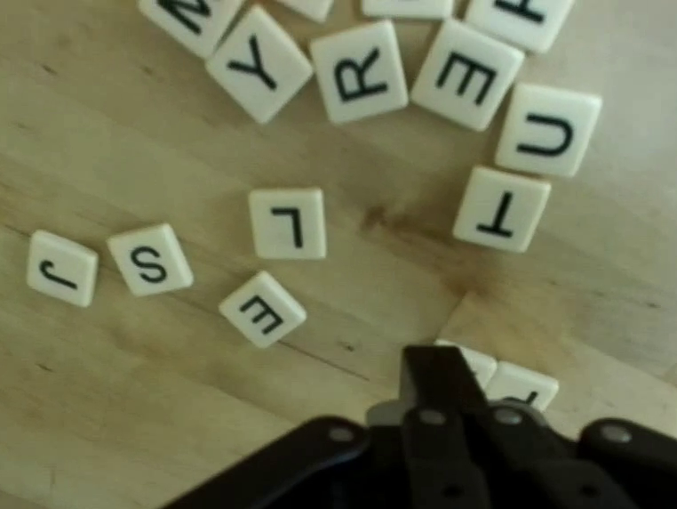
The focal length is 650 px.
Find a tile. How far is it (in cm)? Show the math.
Position in the image: (469, 69)
Endpoints: (427, 57), (505, 94)
Size in the image = sqrt((505 - 427)^2 + (94 - 57)^2) = 86 px
Actual size: about 1.9 cm
Depth = focal length * actual size / size in the image = 650 * 1.9 / 86 = 14.4 cm
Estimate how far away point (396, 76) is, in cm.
14.4
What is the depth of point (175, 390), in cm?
21.2
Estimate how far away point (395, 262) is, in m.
0.17
